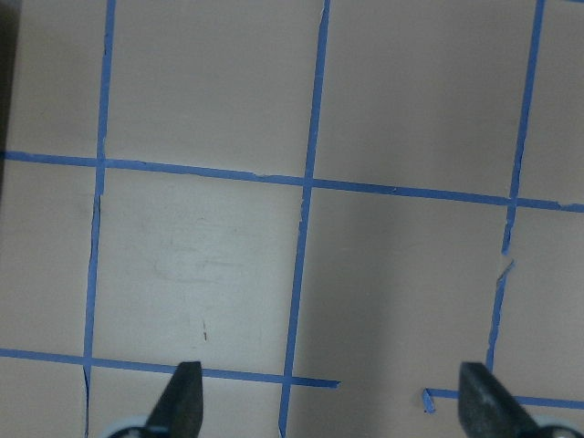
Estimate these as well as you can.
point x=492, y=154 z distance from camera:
0.493 meters
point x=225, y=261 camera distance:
0.500 meters
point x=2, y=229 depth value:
0.495 meters
